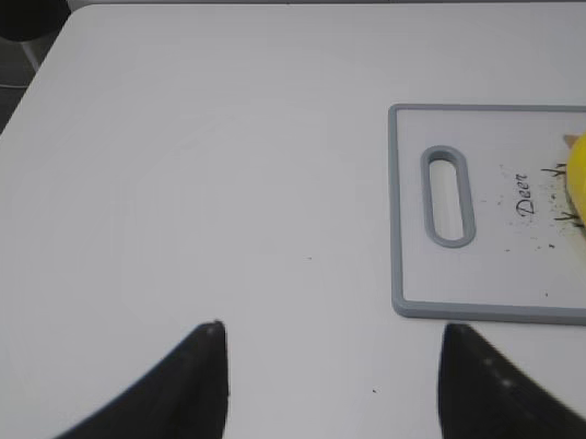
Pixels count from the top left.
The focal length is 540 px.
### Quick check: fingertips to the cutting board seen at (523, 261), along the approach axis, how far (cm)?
27.8 cm

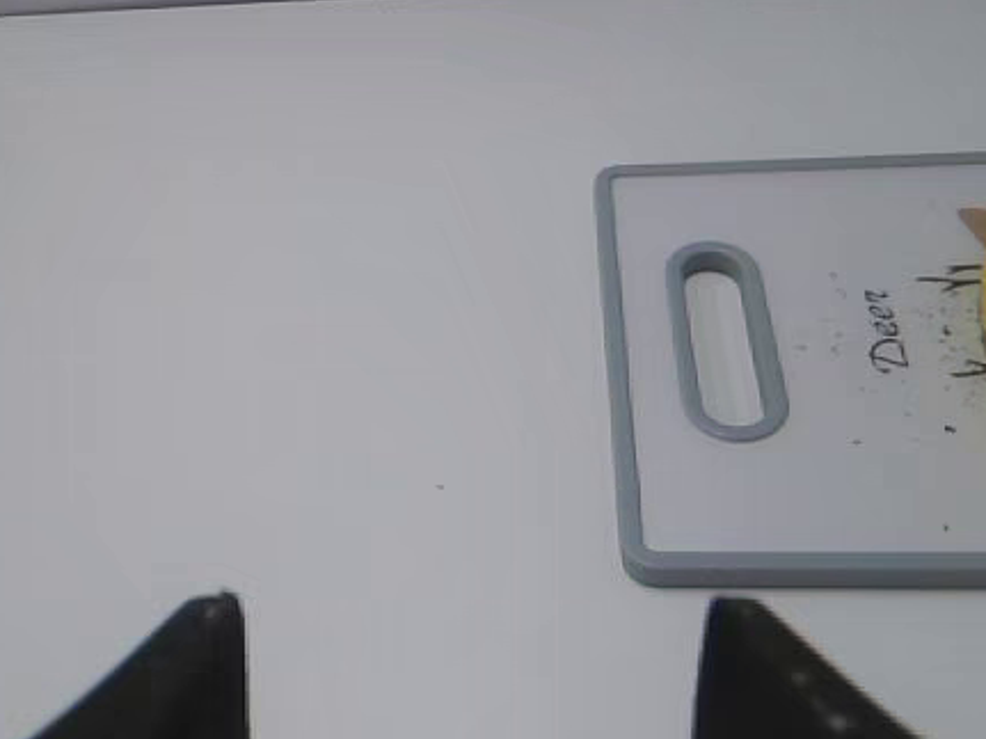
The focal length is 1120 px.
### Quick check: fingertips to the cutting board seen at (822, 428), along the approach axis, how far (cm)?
29.4 cm

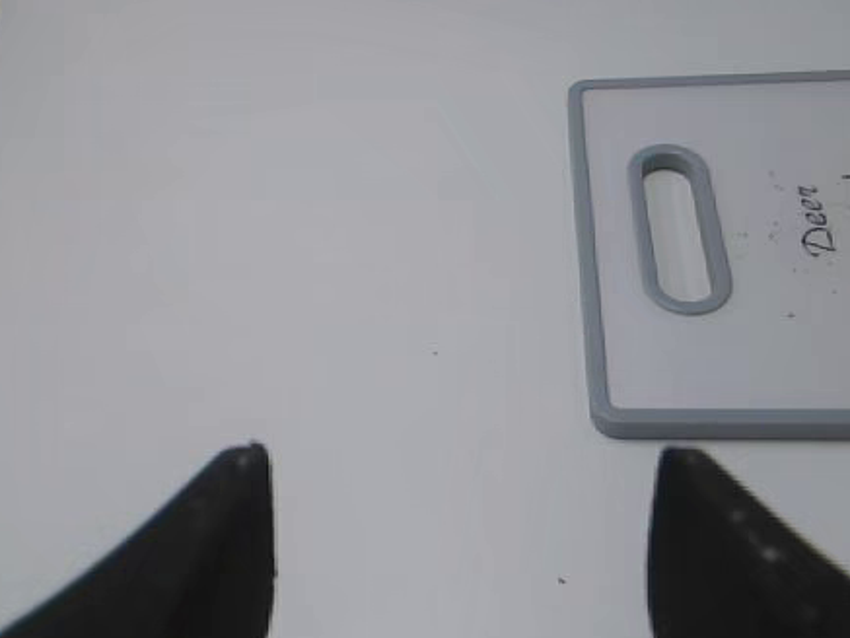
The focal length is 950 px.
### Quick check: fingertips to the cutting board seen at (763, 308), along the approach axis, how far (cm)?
29.1 cm

